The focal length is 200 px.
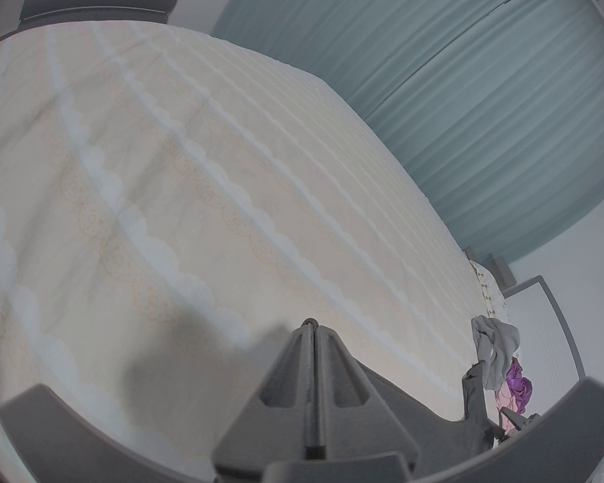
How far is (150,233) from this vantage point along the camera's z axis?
0.333 ft

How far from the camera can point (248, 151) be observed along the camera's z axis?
0.19 metres

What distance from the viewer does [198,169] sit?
142mm

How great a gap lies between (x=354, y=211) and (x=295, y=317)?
185 mm

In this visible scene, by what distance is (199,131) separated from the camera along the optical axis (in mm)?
160

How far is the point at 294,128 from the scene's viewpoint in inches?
11.33

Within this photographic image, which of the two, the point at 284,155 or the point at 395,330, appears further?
the point at 284,155

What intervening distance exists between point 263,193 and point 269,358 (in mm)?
132

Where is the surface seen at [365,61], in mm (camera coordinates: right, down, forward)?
(397, -1154, 936)

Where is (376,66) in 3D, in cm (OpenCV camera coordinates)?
(46.4, -111.3, 93.3)

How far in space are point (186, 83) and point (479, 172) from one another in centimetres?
163.7

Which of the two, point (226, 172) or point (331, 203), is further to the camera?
point (331, 203)

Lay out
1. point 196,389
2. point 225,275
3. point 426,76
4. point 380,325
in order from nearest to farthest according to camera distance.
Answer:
point 196,389
point 225,275
point 380,325
point 426,76

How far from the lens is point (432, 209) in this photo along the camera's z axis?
35.59 inches

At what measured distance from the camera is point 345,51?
940mm

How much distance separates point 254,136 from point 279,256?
0.15 meters

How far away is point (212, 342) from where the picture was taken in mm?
98

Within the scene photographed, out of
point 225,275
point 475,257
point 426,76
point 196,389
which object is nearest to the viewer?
point 196,389

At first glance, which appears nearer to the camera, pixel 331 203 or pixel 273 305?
pixel 273 305

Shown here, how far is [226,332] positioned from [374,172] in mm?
461

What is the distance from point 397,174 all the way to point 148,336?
30.58 inches

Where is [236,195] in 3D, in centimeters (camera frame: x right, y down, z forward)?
(-5.4, -3.7, 15.6)

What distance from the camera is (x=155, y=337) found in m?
0.08
